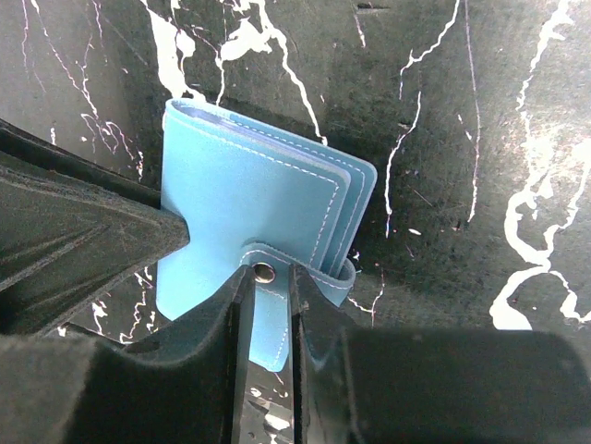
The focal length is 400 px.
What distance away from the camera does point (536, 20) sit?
108 millimetres

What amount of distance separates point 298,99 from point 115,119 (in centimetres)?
8.4

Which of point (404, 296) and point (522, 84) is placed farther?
point (404, 296)

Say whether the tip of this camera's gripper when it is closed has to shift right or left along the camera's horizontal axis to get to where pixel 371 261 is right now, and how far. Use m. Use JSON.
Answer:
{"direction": "right", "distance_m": 0.041}

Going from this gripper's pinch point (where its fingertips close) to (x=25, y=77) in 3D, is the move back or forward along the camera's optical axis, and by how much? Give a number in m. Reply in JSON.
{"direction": "forward", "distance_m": 0.027}

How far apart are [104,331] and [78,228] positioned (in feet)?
0.485

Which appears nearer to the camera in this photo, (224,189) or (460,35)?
(460,35)

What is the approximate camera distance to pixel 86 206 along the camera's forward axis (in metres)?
0.133

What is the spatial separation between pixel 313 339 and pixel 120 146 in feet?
0.458

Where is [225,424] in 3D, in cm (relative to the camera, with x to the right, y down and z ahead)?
(-1.6, 4.8, 9.3)

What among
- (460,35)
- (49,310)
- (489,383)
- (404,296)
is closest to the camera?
(489,383)

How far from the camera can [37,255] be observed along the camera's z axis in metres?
0.127

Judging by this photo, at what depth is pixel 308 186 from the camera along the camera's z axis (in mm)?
134

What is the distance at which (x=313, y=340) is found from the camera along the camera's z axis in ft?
0.252

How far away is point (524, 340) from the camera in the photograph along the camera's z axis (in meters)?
0.034

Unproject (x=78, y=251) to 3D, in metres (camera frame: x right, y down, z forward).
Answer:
(-0.076, 0.010, 0.138)

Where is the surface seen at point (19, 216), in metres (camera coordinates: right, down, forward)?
(-0.086, -0.002, 0.122)

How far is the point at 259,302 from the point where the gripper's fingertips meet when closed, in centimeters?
2.2

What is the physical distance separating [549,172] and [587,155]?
1.0 cm

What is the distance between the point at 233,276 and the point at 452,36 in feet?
0.321

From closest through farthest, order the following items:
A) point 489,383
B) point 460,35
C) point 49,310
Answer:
1. point 489,383
2. point 460,35
3. point 49,310

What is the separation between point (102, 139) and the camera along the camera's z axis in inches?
7.00

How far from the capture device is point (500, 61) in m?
0.115

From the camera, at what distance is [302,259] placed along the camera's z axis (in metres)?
0.148

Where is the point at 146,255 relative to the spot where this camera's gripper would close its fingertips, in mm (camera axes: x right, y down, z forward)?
(-49, -6, 7)

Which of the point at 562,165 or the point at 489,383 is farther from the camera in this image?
the point at 562,165

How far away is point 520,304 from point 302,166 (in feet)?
0.316
